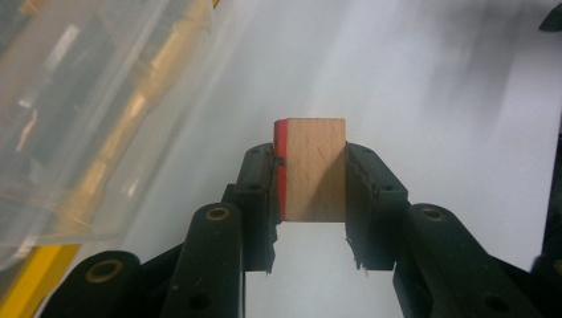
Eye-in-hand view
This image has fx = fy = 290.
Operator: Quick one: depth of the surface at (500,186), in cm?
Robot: 25.4 cm
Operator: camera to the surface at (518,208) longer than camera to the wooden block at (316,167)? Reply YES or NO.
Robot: YES
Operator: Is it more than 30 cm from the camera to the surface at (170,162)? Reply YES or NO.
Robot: NO
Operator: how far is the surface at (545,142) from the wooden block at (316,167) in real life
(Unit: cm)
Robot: 29.7 cm
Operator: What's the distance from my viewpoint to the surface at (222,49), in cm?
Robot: 28.5 cm
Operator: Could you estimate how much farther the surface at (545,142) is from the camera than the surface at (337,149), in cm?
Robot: 17.9 cm
